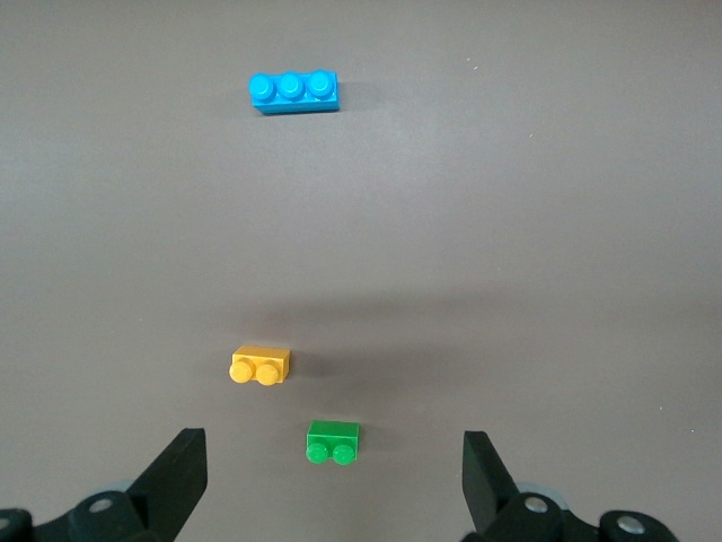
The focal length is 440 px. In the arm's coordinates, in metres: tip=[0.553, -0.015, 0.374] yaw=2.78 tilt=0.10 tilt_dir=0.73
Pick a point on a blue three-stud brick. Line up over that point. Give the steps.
Blue three-stud brick: at (293, 90)
Spot straight below the gripper: (369, 273)
Offset right in the image: about -0.075 m
Offset up in the image: about 0.204 m
Image right, in the arm's axes = (cos(yaw), sin(yaw)) = (cos(2.78), sin(2.78)) = (-0.935, 0.354)
Image up, in the arm's axes = (-sin(yaw), cos(yaw)) = (-0.354, -0.935)
Move = offset right * image right + offset up * image up = -0.075 * (-0.935, 0.354) + 0.204 * (-0.354, -0.935) = (-0.002, -0.217) m
Goal = tip + move = (0.553, -0.015) + (-0.002, -0.217) = (0.551, -0.232) m
Length of the move = sqrt((-0.002)^2 + (-0.217)^2) = 0.217 m
Already lined up (within 0.02 m)? 0.217 >= 0.02, so no
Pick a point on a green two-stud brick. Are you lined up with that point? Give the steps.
Green two-stud brick: at (334, 443)
Spot straight below the gripper: (369, 273)
Offset right in the image: about -0.046 m
Offset up in the image: about -0.201 m
Image right, in the arm's axes = (cos(yaw), sin(yaw)) = (cos(2.78), sin(2.78)) = (-0.935, 0.354)
Image up, in the arm's axes = (-sin(yaw), cos(yaw)) = (-0.354, -0.935)
Move = offset right * image right + offset up * image up = -0.046 * (-0.935, 0.354) + (-0.201) * (-0.354, -0.935) = (0.114, 0.172) m
Goal = tip + move = (0.553, -0.015) + (0.114, 0.172) = (0.667, 0.157) m
Length of the move = sqrt(0.114^2 + 0.172^2) = 0.206 m
Lined up (within 0.02 m)? 0.206 >= 0.02, so no
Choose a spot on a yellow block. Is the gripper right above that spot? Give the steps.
Yellow block: at (261, 366)
Spot straight below the gripper: (369, 273)
Offset right in the image: about -0.127 m
Offset up in the image: about -0.099 m
Image right, in the arm's axes = (cos(yaw), sin(yaw)) = (cos(2.78), sin(2.78)) = (-0.935, 0.354)
Image up, in the arm's axes = (-sin(yaw), cos(yaw)) = (-0.354, -0.935)
Move = offset right * image right + offset up * image up = -0.127 * (-0.935, 0.354) + (-0.099) * (-0.354, -0.935) = (0.154, 0.048) m
Goal = tip + move = (0.553, -0.015) + (0.154, 0.048) = (0.707, 0.033) m
Length of the move = sqrt(0.154^2 + 0.048^2) = 0.161 m
Lined up (within 0.02 m)? 0.161 >= 0.02, so no
